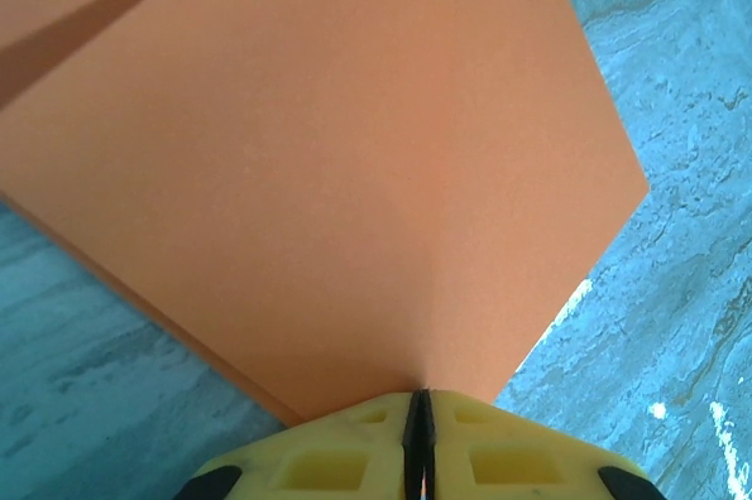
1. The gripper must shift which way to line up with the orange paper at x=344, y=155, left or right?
From what I can see, left.
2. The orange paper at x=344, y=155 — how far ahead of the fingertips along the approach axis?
0.007 m from the fingertips.
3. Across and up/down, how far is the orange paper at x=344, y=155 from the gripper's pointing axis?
Go 0.012 m left and 0.049 m up.
